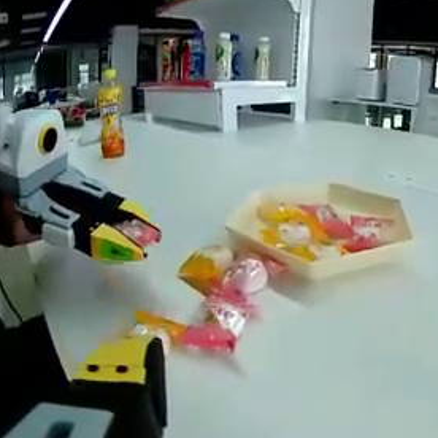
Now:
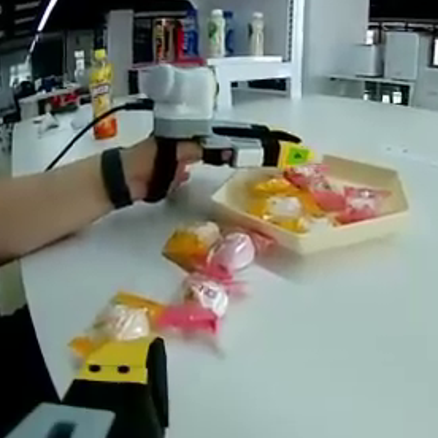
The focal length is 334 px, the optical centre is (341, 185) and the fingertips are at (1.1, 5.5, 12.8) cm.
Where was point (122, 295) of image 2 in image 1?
[142, 315]
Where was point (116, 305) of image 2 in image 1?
[137, 324]
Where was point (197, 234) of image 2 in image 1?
[212, 258]
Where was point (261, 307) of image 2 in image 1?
[275, 330]
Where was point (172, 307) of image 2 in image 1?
[192, 327]
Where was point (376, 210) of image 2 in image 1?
[382, 238]
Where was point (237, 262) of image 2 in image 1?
[251, 286]
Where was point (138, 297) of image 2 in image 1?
[158, 317]
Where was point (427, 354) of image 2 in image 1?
[429, 372]
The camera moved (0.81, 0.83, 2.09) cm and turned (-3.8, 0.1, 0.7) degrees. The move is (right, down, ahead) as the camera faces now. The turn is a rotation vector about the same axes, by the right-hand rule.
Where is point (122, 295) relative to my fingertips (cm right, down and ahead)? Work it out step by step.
Same point in image 1: (142, 315)
Lens distortion: too large to triangulate
Depth by eye ≈ 20.0 cm
Right of the camera ≈ -16.3 cm
Down from the camera ≈ 8.2 cm
Offset = (right, down, depth) - fingertips = (-16.3, 8.2, 20.0) - (1.1, 5.5, 12.8) = (-17.4, 2.7, 7.2) cm
Between the fingers? no
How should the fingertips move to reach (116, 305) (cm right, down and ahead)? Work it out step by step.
Same point in image 1: (137, 324)
Lens distortion: too large to triangulate
Depth by eye ≈ 18.0 cm
Right of the camera ≈ -15.4 cm
Down from the camera ≈ 8.3 cm
Offset = (right, down, depth) - fingertips = (-15.4, 8.3, 18.0) - (1.1, 5.5, 12.8) = (-16.5, 2.8, 5.2) cm
Between the fingers? no
